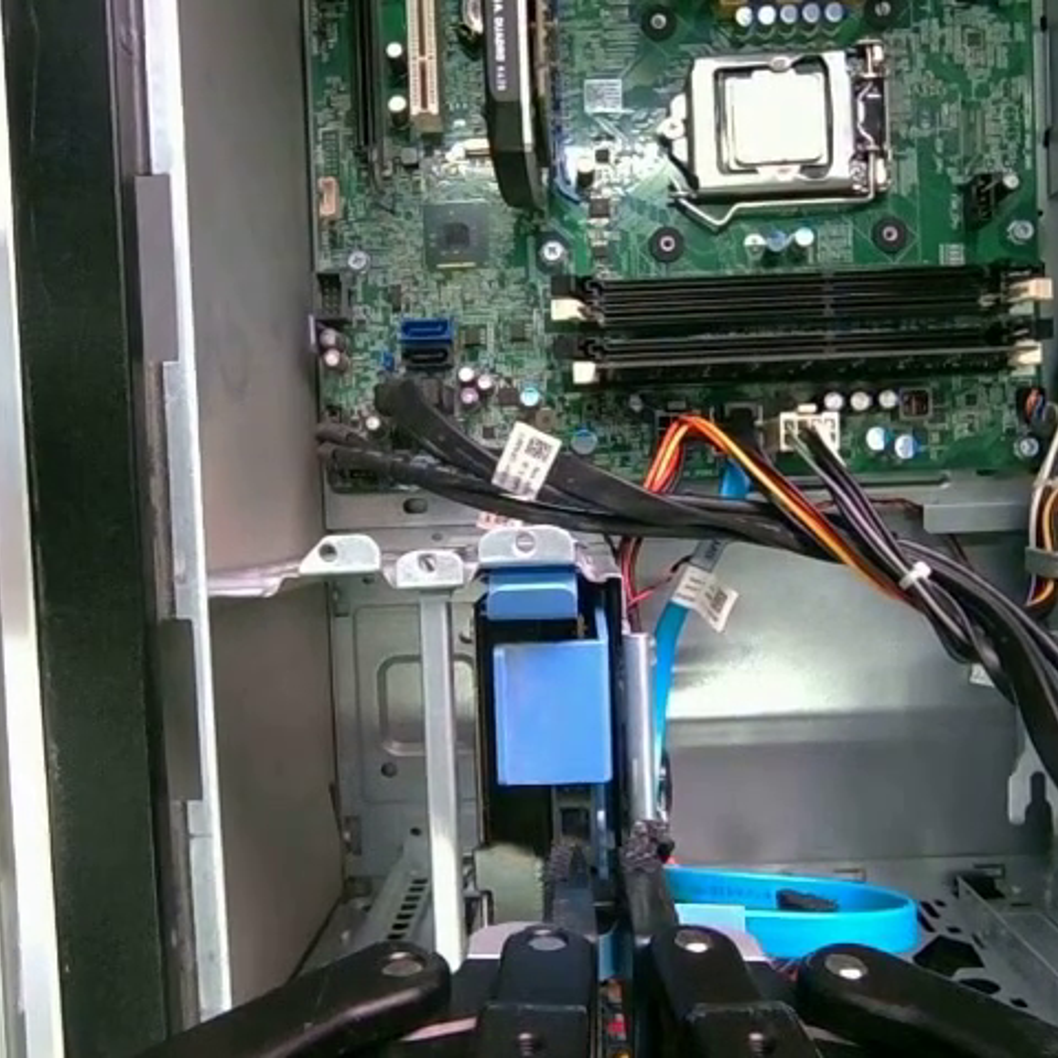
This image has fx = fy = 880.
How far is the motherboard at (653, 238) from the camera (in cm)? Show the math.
Real size ≈ 24.3 cm
Edges: (316, 238), (1037, 238)
Apparent size = 1037 − 316 = 721 px
Distance = focal length × real size ÷ apparent size = 880 × 24.3 ÷ 721 = 29.7 cm
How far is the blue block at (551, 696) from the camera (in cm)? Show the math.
Real size ≈ 2.5 cm
Edges: (549, 644), (556, 783)
Apparent size = √((556 − 549)² + (783 − 644)²) = 139 px
Distance = focal length × real size ÷ apparent size = 880 × 2.5 ÷ 139 = 15.8 cm
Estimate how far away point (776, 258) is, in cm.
29.3
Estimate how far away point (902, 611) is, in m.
0.31
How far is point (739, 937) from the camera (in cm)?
11.6
